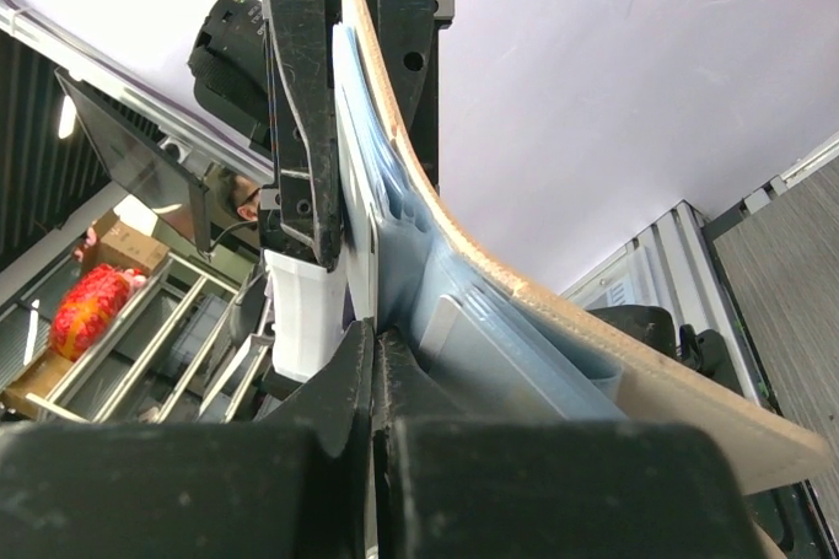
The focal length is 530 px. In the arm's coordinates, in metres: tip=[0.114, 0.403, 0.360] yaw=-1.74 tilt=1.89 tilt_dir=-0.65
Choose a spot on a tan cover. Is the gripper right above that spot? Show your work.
Tan cover: at (774, 451)
Spot straight below the gripper: below the image
Gap right in the image ≈ 0.046 m
Gap up in the image ≈ -0.065 m (measured parallel to the ground, though from here the point appears above the landing spot)
Image right, in the arm's axes = (cos(yaw), sin(yaw)) = (cos(-1.74), sin(-1.74)) = (-0.168, -0.986)
Image up, in the arm's axes = (-sin(yaw), cos(yaw)) = (0.986, -0.168)
Move = gap right · image right + gap up · image up = 0.046 · (-0.168, -0.986) + (-0.065) · (0.986, -0.168) = (-0.072, -0.034) m
New position = tip + move = (0.114, 0.403) + (-0.072, -0.034) = (0.042, 0.369) m
Length of the move = √((-0.072)² + (-0.034)²) = 0.080 m
Lined up (within 0.02 m)? 0.080 ≥ 0.02, so no
